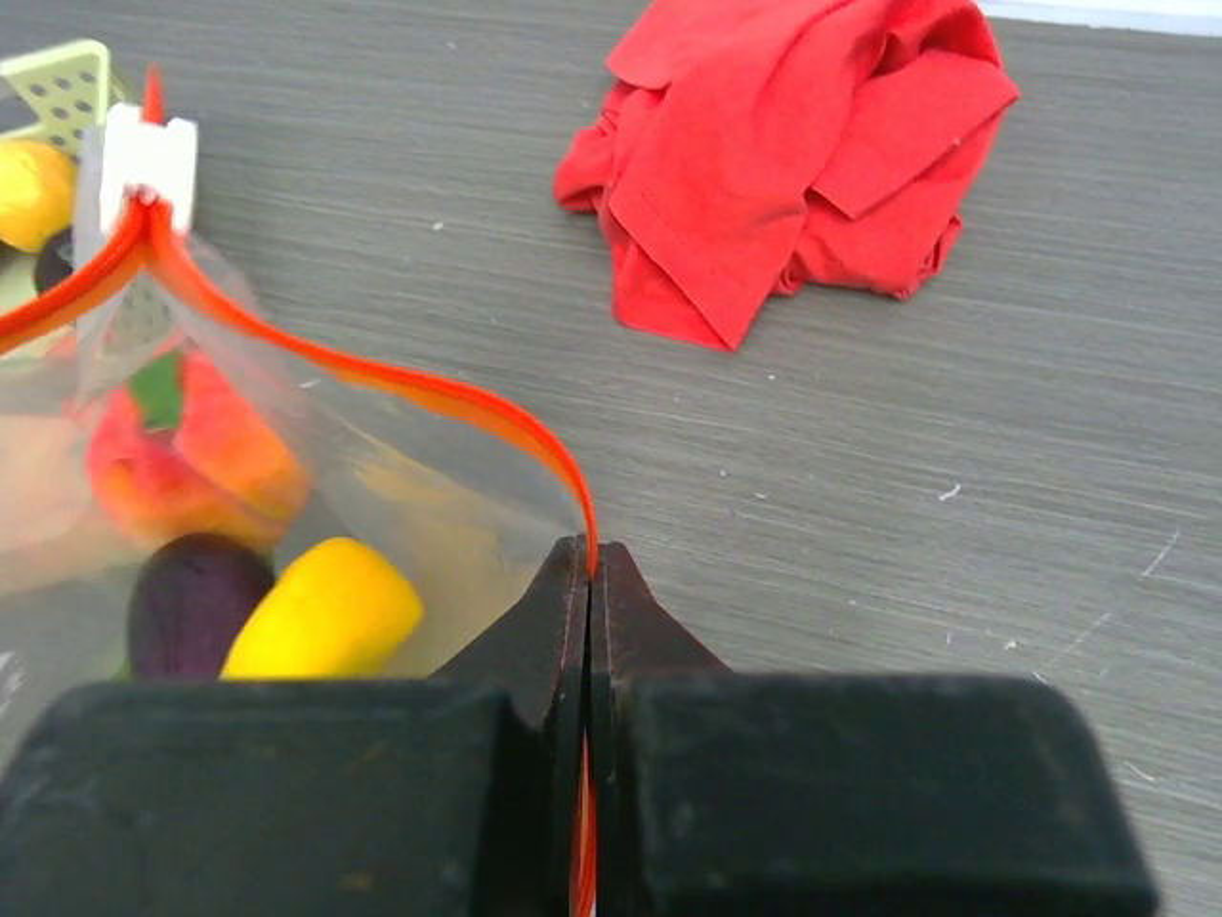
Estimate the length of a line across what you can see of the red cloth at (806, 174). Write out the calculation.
Physical size ≈ 20.8 cm
Edges: (556, 174), (974, 174)
Size in the image = 974 − 556 = 418 px
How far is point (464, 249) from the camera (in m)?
0.43
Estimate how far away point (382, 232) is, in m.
0.45
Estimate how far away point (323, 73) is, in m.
0.50
